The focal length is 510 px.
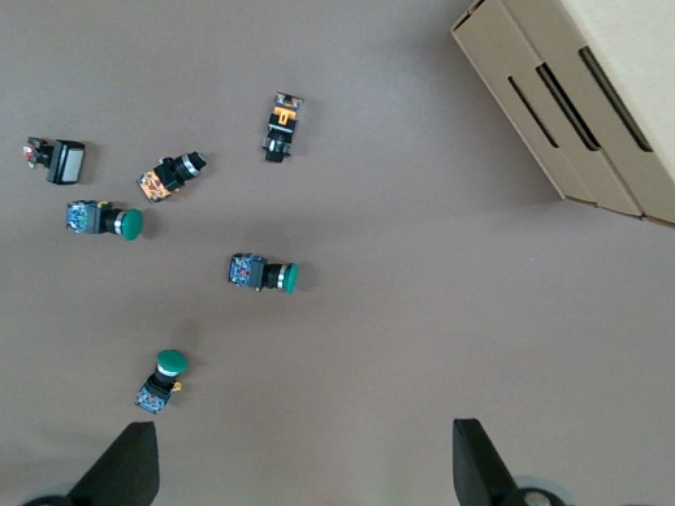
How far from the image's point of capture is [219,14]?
55.9cm

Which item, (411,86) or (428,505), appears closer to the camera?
(411,86)

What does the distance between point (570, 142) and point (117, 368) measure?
1.953 ft

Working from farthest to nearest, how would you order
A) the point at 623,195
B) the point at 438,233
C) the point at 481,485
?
1. the point at 438,233
2. the point at 623,195
3. the point at 481,485

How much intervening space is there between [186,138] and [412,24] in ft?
0.954

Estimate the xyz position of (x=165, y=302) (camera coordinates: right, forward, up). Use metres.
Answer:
(-0.216, 0.634, -0.062)

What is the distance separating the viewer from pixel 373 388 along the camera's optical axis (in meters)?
0.657

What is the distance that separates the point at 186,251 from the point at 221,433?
0.251m

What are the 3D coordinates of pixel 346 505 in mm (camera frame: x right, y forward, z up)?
(12, 696, -348)

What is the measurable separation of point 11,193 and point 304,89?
0.379m

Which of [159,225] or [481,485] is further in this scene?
[159,225]

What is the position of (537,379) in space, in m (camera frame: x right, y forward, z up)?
(0.259, 0.651, -0.163)

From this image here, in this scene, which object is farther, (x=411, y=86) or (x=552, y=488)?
(x=552, y=488)

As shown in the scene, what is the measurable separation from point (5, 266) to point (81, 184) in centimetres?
14.8

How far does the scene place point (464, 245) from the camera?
61.3 cm

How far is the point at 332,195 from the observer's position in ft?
1.976

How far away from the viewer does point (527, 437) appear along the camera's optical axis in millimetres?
670

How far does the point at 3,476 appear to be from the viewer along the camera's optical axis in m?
0.692

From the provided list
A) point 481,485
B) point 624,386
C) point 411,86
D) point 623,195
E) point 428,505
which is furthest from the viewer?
point 428,505

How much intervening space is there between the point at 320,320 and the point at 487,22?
0.382 m

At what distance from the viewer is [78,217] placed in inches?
22.95

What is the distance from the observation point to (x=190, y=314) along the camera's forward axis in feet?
2.091

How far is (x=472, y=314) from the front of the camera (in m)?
0.633
